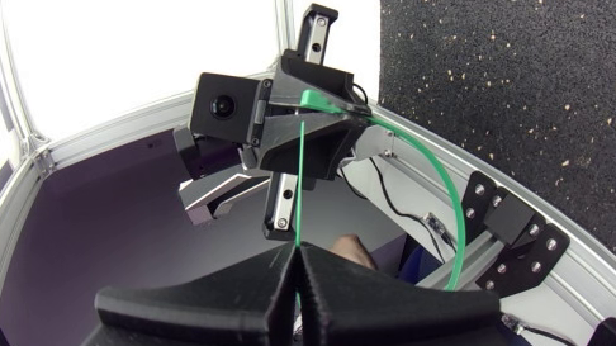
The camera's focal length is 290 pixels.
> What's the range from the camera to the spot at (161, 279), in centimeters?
133.2 cm
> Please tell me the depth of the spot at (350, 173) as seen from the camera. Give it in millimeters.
685 mm
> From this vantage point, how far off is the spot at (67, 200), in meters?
1.794 m
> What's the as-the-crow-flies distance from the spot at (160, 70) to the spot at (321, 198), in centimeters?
141.2 cm
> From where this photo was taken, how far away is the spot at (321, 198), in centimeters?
189.3 cm
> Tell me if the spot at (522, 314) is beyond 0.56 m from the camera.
no
